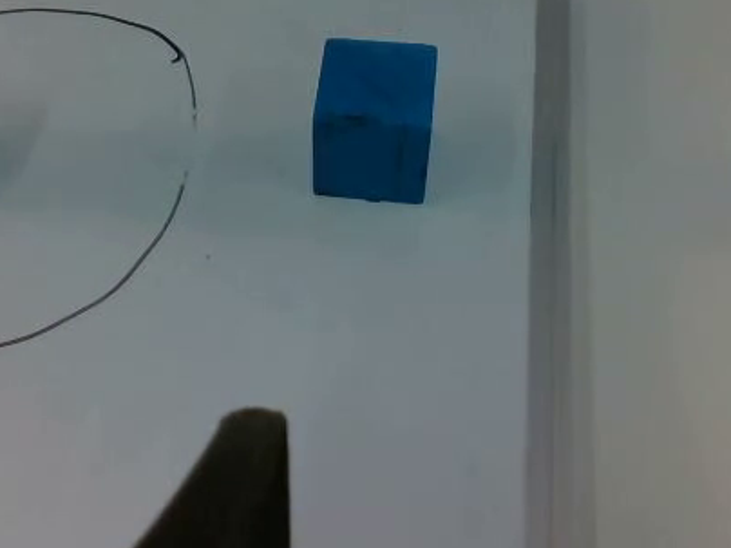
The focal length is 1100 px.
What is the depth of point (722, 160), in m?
0.50
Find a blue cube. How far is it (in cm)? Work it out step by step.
Location: (375, 94)
Edges: (366, 200), (378, 43)
Size in pixels = √((378 − 366)² + (200 − 43)²) = 157 px
Real size ≈ 6.8 cm
Distance = focal length × real size ÷ size in pixels = 1100 × 6.8 ÷ 157 = 47.6 cm
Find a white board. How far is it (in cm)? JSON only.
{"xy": [13, 467], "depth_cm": 40.3}
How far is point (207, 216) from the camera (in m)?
0.48
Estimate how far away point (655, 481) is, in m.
0.40
